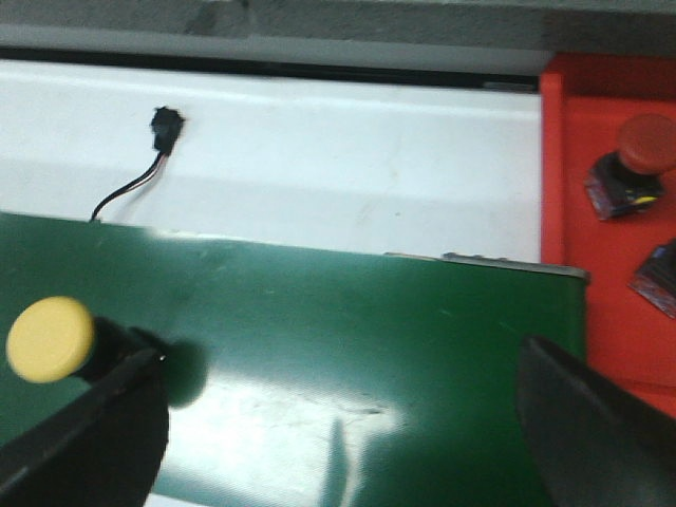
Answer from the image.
Q1. Which thirds line could the adjoining red tray seen at 593,92 reach without crossing the centre of the frame: left or right?
A1. right

Q2. Suppose a toy car drives from the adjoining red tray seen at 593,92 straight to the photo's left side. Does it have to cross the middle of the photo?
A2. yes

